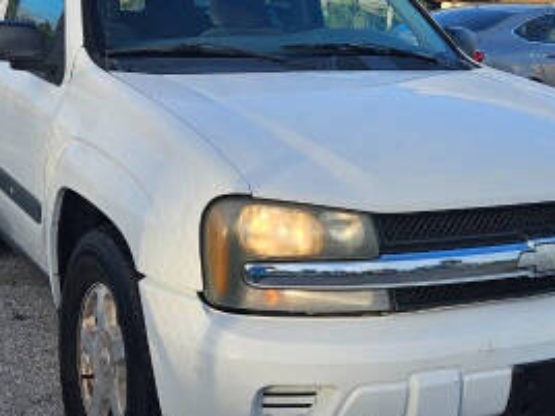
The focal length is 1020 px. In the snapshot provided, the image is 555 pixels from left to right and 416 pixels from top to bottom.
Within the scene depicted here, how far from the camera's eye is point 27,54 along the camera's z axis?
3408 mm

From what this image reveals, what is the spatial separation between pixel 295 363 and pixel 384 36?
1871 millimetres

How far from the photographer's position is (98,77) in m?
3.20

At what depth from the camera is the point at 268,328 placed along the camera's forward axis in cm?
245

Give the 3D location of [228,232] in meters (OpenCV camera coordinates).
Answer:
(-0.12, 0.06, 2.46)

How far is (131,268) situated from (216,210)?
0.39 m

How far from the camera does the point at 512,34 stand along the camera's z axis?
10033 mm

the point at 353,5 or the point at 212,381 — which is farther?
the point at 353,5

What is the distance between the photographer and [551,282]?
2.68 meters

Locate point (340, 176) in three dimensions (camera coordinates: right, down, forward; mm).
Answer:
(156, -78, 2511)

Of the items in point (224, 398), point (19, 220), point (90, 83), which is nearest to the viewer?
point (224, 398)

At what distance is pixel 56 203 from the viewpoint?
3277mm

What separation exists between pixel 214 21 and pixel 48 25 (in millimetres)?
620

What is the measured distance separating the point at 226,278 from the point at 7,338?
2170mm

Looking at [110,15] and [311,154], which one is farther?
[110,15]

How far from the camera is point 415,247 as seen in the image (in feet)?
8.29

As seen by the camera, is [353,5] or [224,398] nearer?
[224,398]

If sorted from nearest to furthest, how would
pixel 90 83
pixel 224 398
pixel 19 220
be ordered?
pixel 224 398 < pixel 90 83 < pixel 19 220

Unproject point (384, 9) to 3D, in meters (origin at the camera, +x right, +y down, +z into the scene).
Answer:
(0.44, -0.82, 4.12)

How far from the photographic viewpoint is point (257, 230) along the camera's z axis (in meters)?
2.46

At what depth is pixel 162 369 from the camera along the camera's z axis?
8.39 feet

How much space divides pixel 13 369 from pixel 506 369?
2192 millimetres

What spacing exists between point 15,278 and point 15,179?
1.45 m
